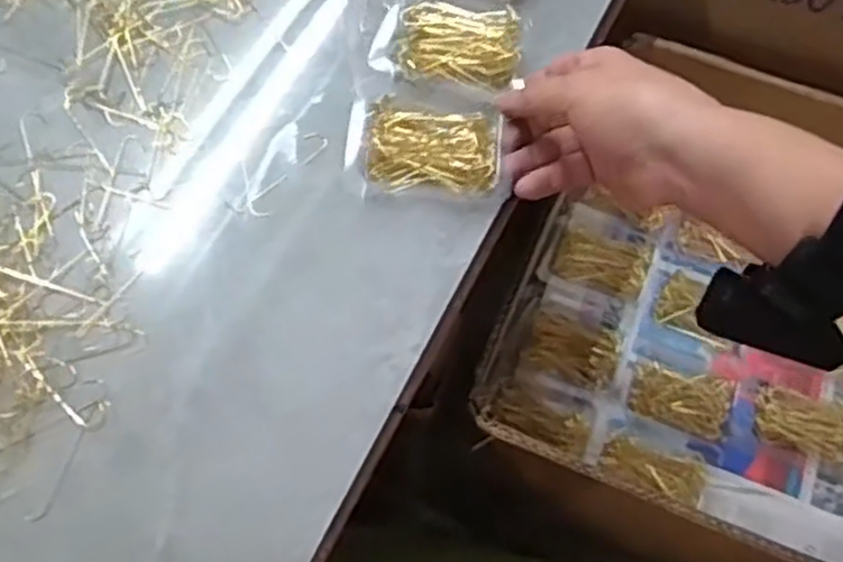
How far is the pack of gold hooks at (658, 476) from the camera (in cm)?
58.3
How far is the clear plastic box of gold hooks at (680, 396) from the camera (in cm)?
60.6
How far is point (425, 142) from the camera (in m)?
0.440
